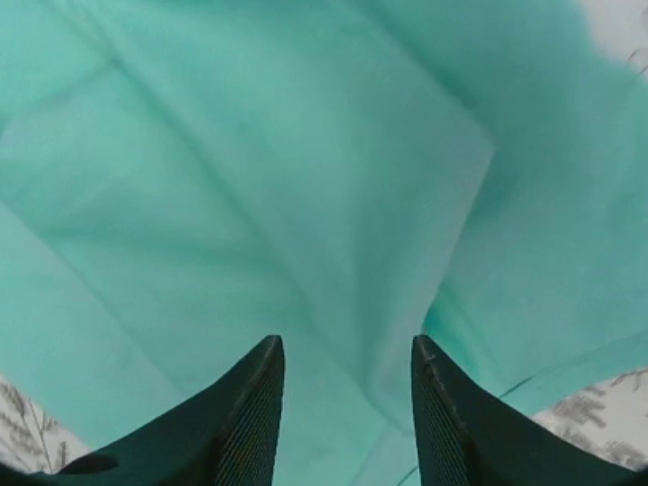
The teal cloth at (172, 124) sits 9.8 centimetres from the gripper's fingertips.
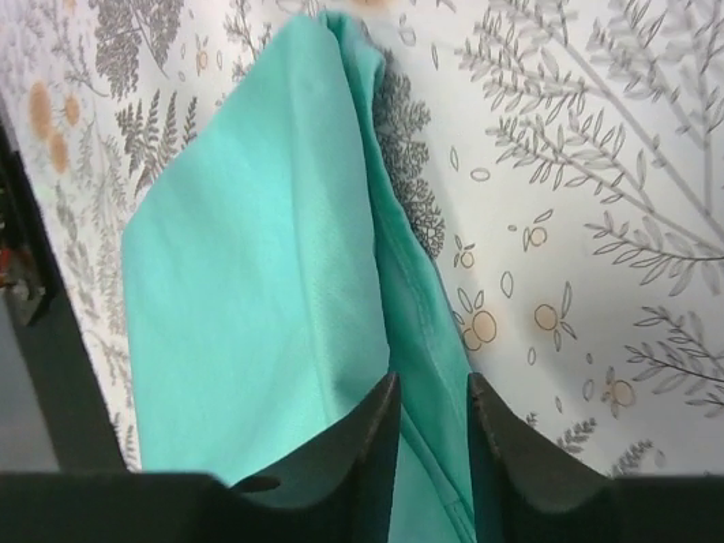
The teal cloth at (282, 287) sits 8.8 centimetres from the gripper's fingertips.
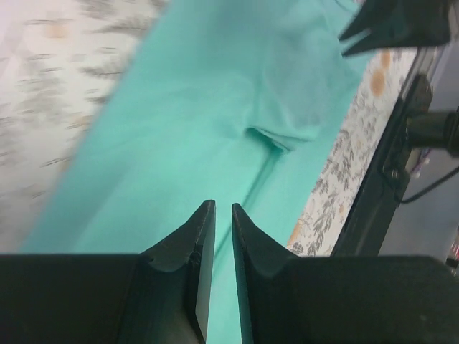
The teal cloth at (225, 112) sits 13.6 centimetres from the gripper's fingertips.
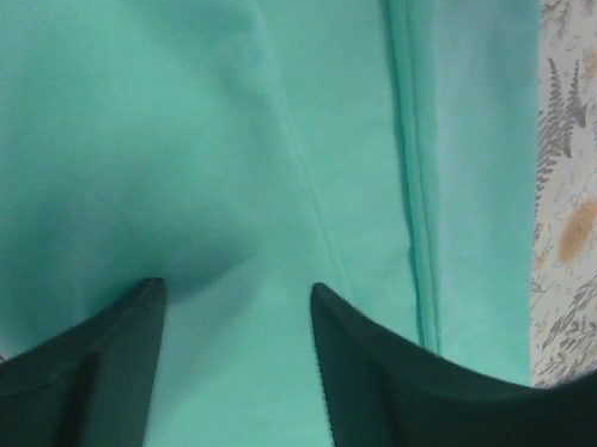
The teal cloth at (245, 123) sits 5.4 centimetres from the gripper's fingertips.
